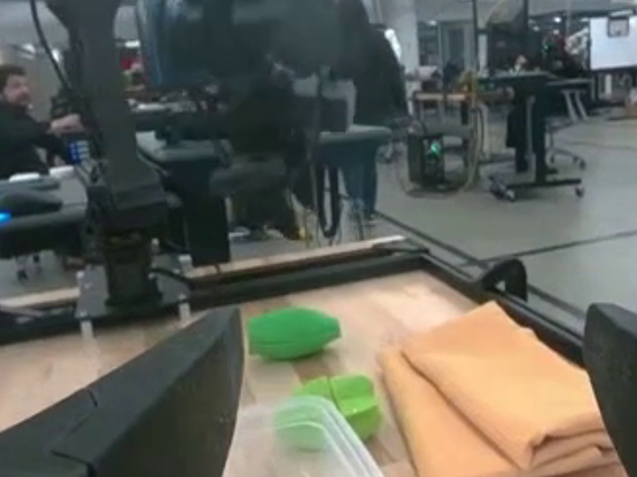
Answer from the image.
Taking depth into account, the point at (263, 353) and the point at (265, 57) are 27.5 cm apart.
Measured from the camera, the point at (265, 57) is 49.1 cm away.
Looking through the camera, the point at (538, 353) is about 49.1 cm away.
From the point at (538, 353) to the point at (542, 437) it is 12.0 cm.
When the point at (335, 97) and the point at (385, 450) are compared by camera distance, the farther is the point at (335, 97).
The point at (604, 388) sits 9.7 cm from the camera.
